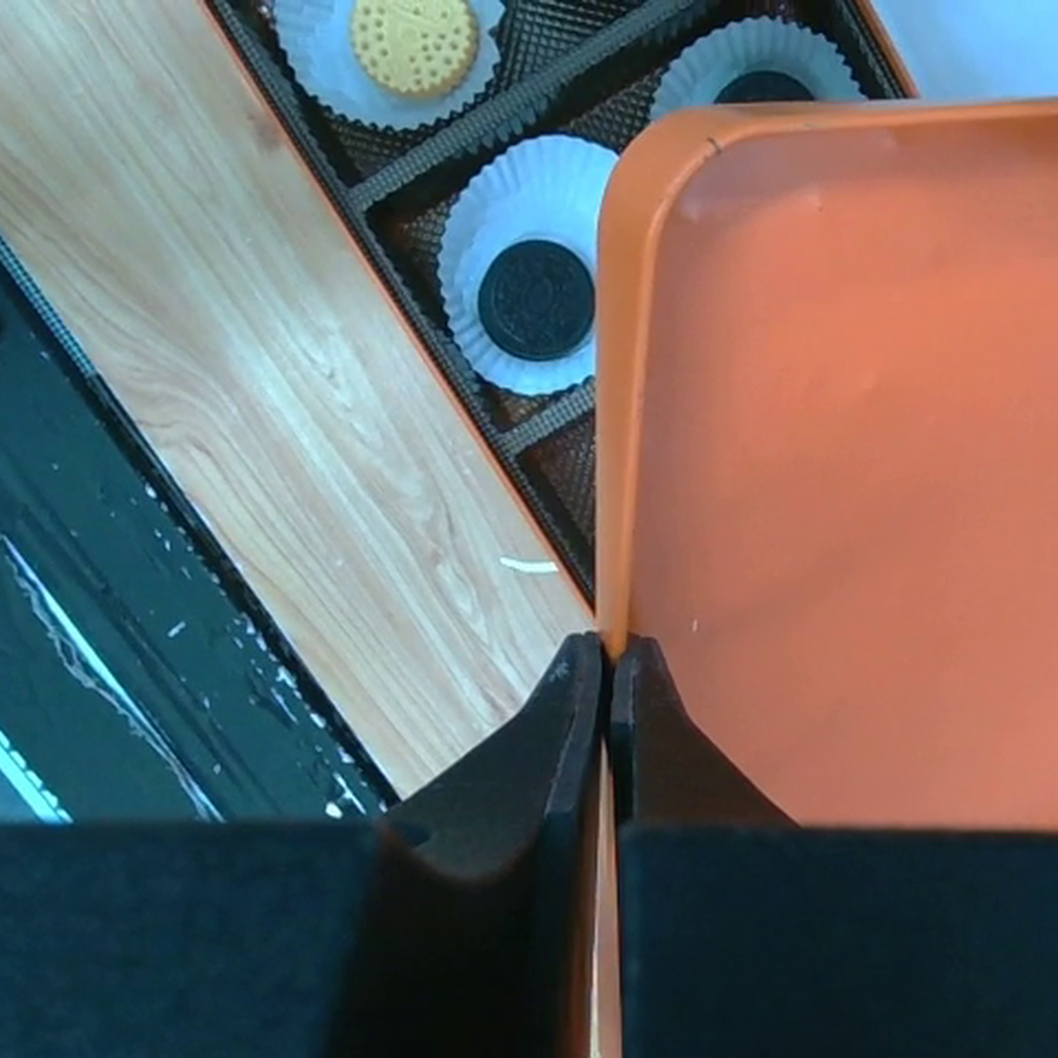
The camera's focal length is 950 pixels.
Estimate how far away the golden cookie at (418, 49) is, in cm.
36.8
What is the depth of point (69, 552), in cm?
39.9
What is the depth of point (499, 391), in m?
0.384
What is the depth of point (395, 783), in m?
0.419
